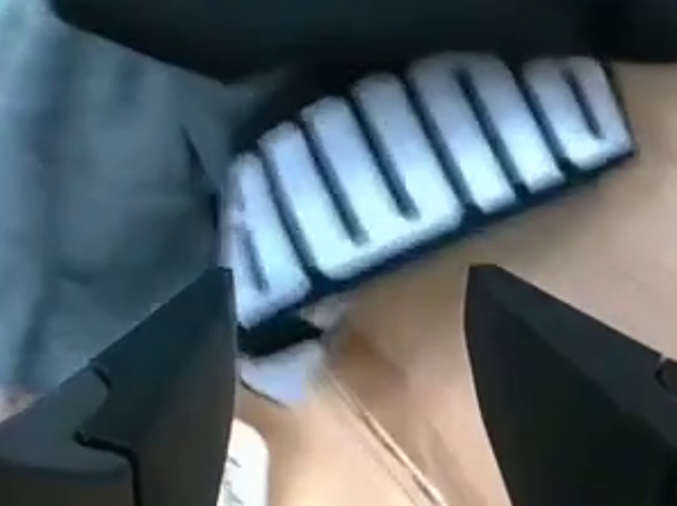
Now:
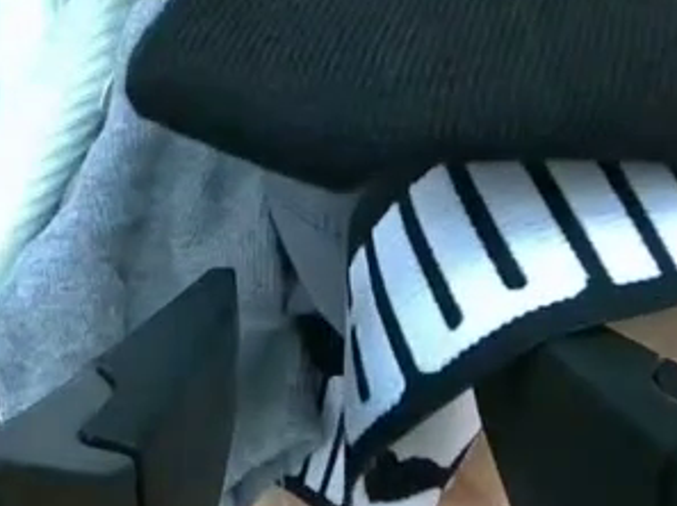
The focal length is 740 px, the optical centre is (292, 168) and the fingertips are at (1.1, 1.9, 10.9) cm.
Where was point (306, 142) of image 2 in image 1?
[203, 43]
